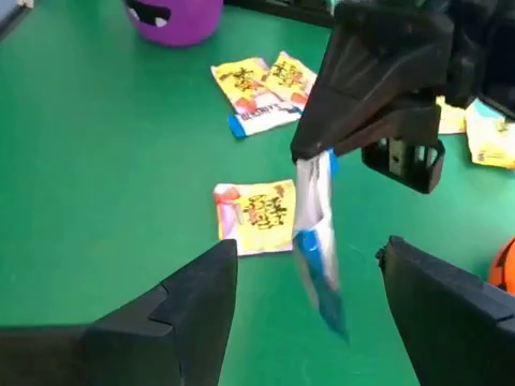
Does reaching the yellow packet near (256, 207) mean moving the hand left or right?
Answer:
Left for the yellow packet near (256, 207).
How far should I advance the hand so its fingertips are level with the yellow packet near (256, 207)?
Answer:
Something like 221mm.
Along the gripper's pointing direction, would the white-blue candy packet near (313, 229) lie beyond a 70mm advance? (yes/no)
Answer:
no
